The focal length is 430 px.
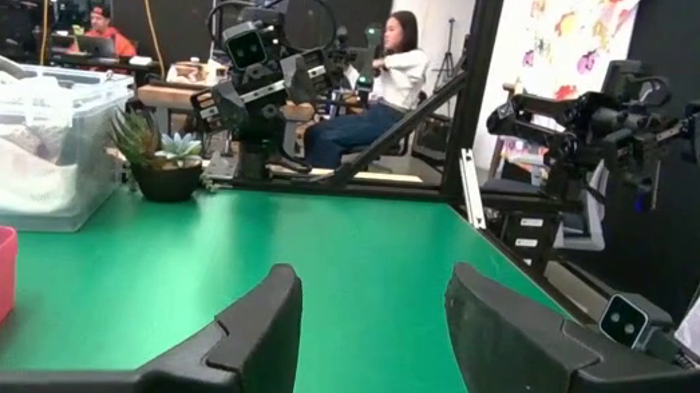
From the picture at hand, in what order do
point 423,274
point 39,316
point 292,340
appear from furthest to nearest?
point 423,274, point 39,316, point 292,340

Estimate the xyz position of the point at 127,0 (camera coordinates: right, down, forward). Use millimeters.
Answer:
(-1359, -1198, 2611)

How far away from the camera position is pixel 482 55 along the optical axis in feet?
2.533

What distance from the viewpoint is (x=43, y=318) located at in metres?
0.356

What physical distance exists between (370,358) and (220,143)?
457 mm

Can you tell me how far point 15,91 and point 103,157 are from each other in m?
0.158

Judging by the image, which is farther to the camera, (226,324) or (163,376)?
(226,324)

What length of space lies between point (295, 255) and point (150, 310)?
0.184 metres

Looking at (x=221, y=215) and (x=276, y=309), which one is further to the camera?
(x=221, y=215)

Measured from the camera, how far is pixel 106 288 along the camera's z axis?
0.412 meters

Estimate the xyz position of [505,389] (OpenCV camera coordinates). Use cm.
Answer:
(2.7, 3.4, 7.6)

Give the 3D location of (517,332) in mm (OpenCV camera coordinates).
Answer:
(27, 22, 72)

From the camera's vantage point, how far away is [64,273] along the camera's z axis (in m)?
0.425

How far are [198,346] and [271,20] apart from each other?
1.838ft

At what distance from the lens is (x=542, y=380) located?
0.213 ft

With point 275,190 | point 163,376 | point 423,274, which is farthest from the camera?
point 275,190

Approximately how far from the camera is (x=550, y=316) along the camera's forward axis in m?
0.077

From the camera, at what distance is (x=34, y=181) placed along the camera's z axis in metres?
0.478

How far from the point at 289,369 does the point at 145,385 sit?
0.182 ft

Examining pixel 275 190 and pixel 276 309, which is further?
pixel 275 190

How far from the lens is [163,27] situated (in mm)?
2670

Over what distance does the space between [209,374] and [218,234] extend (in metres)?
0.517

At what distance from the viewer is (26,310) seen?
36.2 centimetres
